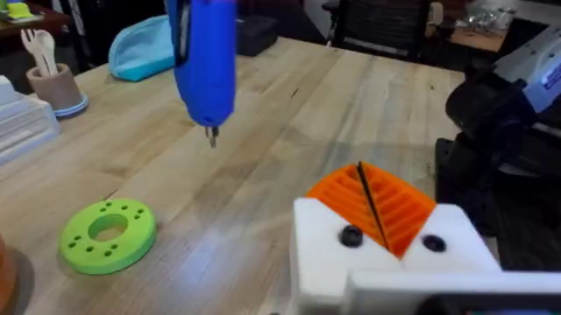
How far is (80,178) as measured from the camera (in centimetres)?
41.1

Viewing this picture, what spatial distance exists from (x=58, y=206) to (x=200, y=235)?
17.3 cm

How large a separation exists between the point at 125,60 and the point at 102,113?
146mm

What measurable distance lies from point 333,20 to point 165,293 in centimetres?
180.2

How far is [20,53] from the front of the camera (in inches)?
99.58

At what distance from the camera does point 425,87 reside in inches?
28.81

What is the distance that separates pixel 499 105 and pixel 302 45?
639 millimetres

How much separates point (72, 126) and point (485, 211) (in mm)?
602

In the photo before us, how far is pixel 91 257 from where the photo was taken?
11.78 inches

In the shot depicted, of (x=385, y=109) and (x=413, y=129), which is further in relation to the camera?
(x=385, y=109)

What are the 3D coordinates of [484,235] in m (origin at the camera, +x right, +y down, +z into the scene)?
(0.244, 0.089, 0.377)

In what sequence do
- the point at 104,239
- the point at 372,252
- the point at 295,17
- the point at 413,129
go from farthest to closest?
the point at 295,17 > the point at 413,129 > the point at 104,239 > the point at 372,252

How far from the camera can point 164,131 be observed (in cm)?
50.9

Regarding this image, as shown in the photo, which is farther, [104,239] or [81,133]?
[81,133]

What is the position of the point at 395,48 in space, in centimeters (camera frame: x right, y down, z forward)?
(61.2, -58.4, 166.1)

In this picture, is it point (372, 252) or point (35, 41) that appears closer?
point (372, 252)

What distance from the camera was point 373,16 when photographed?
5.327 feet

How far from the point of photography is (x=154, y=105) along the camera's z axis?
573 mm

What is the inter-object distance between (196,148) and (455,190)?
367 mm

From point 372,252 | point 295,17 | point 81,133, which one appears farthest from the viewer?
point 295,17

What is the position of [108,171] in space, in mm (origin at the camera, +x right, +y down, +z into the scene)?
(-226, 14, 425)

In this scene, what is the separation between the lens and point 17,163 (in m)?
0.425

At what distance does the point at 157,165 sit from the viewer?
1.446ft
